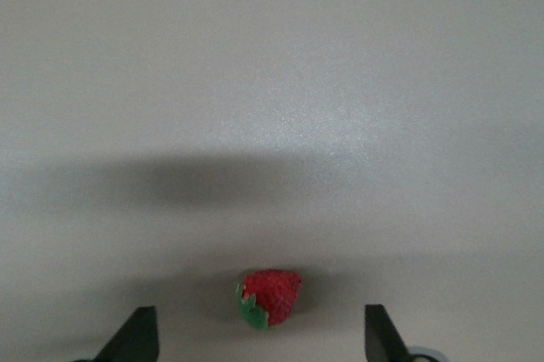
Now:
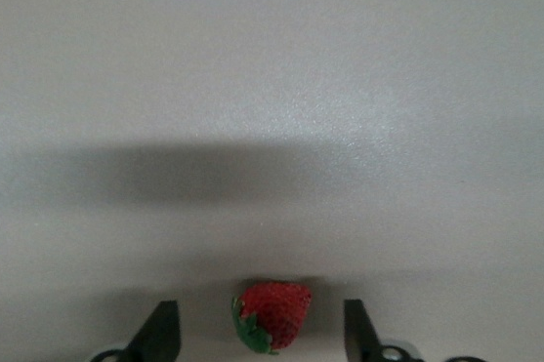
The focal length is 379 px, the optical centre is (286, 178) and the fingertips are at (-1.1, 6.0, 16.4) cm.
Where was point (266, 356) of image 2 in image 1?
[263, 331]
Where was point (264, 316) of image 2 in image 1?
[262, 297]
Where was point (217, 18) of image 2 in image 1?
[218, 51]
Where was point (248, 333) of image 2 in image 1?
[249, 310]
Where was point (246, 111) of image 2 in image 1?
[243, 128]
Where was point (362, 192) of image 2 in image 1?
[344, 193]
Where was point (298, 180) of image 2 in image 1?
[288, 184]
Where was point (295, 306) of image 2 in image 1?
[287, 289]
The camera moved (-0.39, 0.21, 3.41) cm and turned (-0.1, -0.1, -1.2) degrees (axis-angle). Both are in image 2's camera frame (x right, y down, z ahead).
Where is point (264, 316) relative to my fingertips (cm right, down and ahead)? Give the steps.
In image 1: (262, 297)
Lens distortion: small
Corrected for the turn = (262, 297) rotated by (0.1, 0.1, 1.2) degrees = (260, 296)
Parallax in y = 296 - 316 = -20 px
Pixels from centre = 296 - 178 = 118 px
Depth = (focal length * move down - pixels from centre * move ahead) / parallax = (379 * 0.21 - 118 * 3.41) / (-20) = (79.59 - 402.38) / (-20) = -322.79 / (-20) = 16.1 cm
Right of the camera = (x - centre x) * depth / focal length = (264 - 286) * 16.1 / 379 = -0.9 cm
Down from the camera = (y - centre y) * depth / focal length = (316 - 178) * 16.1 / 379 = 5.9 cm
From the fingertips = (right, down, depth) - fingertips = (-0.9, 5.9, 16.1) - (-1.1, 6.0, 16.4) = (0.2, -0.1, -0.3) cm
Between the fingers? yes
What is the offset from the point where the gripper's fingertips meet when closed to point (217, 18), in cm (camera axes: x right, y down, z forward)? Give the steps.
In image 1: (218, 51)
Lens distortion: small
Corrected for the turn = (218, 51) rotated by (0.1, 0.1, 1.2) degrees = (221, 49)
Parallax in y = 49 - 18 = 31 px
Pixels from centre = 49 - 178 = -129 px
Depth = (focal length * move down - pixels from centre * move ahead) / parallax = (379 * 0.21 - (-129) * 3.41) / 31 = (79.59 - (-439.89)) / 31 = 519.48 / 31 = 16.8 cm
Right of the camera = (x - centre x) * depth / focal length = (217 - 286) * 16.8 / 379 = -3.1 cm
Down from the camera = (y - centre y) * depth / focal length = (18 - 178) * 16.8 / 379 = -7.1 cm
From the fingertips = (right, down, depth) - fingertips = (-3.1, -7.1, 16.8) - (-1.1, 6.0, 16.4) = (-2.0, -13.1, 0.4) cm
Between the fingers? no
